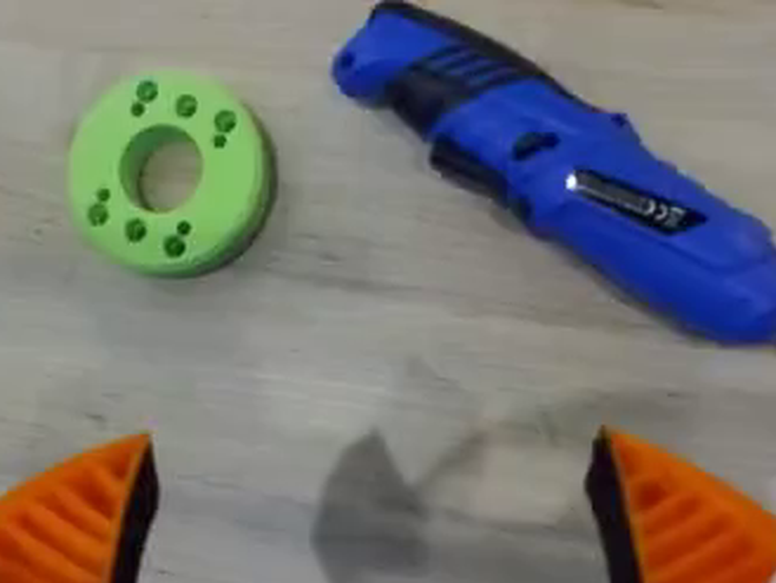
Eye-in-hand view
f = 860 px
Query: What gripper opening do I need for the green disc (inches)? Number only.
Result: 3.6
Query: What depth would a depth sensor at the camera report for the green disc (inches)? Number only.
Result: 14.6
